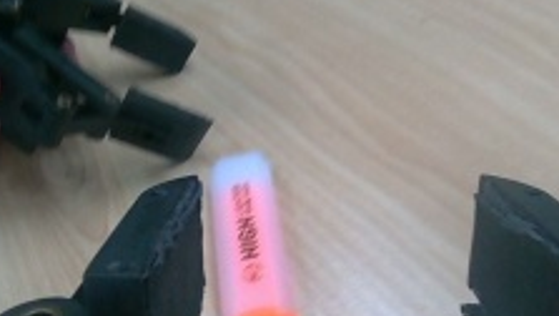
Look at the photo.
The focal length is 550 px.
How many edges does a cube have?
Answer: A cube has 12 edges.
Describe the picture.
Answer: A pink highlighter lies on a pale wood-grain surface between two dark gripper jaws, with another black robotic gripper at the upper left.
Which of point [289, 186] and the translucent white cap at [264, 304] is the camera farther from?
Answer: Point [289, 186]
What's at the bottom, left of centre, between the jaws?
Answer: It looks like a pink highlighter with a whitish end.
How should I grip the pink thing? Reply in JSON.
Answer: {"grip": "across its narrow sides, near the middle", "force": "gentle but firm", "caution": "keep clear of the other gripper nearby"}
